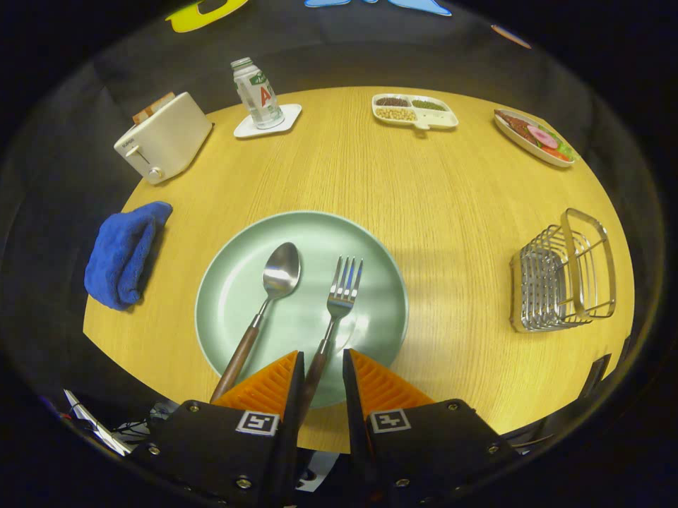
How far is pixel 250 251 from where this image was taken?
22.8 centimetres

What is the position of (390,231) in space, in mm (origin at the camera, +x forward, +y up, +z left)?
(233, 27, -54)

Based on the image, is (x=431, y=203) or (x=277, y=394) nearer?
(x=277, y=394)

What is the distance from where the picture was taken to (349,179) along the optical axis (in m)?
0.278

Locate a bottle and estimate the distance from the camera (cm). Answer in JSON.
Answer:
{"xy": [256, 94], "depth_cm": 27.4}

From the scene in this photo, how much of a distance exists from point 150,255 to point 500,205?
0.508 m

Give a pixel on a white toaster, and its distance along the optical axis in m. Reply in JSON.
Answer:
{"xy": [164, 137], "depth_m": 0.243}

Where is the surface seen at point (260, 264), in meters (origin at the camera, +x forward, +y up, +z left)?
(0.223, -0.012, 0.079)

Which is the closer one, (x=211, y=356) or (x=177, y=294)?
(x=211, y=356)

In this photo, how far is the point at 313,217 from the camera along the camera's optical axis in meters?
0.217

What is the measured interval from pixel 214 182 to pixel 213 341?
0.933 feet

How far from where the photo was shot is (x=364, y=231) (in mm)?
197

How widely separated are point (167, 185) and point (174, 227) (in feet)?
0.522

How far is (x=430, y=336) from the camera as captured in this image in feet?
0.573

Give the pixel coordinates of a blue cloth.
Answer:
[124, 255]

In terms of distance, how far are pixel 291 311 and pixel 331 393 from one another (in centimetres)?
9.4

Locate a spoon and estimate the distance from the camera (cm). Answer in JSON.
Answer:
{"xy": [279, 271], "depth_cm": 20.5}

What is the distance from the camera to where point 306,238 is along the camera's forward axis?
228 millimetres

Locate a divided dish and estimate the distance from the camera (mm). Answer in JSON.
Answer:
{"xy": [416, 111], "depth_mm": 329}

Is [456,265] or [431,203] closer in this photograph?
[456,265]

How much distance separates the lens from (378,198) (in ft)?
0.844

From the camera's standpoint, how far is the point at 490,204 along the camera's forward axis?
0.763ft

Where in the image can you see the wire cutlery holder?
(563, 271)
